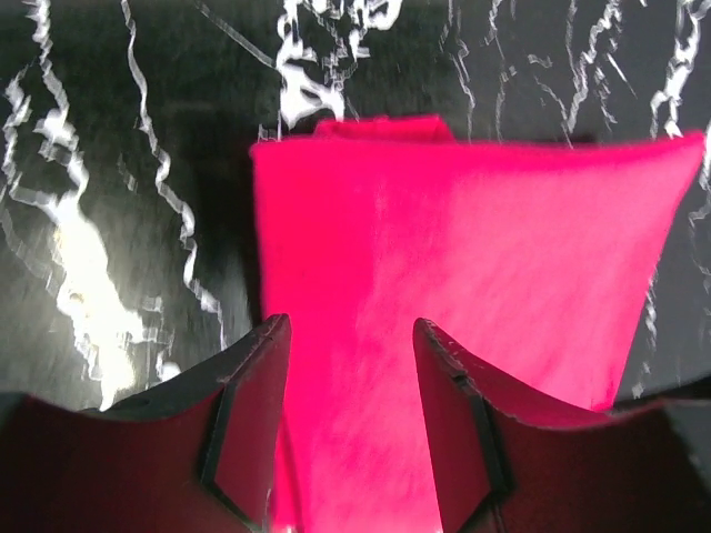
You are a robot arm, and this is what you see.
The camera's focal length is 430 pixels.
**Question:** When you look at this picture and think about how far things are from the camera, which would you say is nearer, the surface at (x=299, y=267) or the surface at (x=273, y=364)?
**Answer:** the surface at (x=273, y=364)

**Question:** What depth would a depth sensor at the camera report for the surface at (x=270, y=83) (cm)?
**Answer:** about 17 cm

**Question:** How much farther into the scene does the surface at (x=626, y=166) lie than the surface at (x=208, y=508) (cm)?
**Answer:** about 13 cm

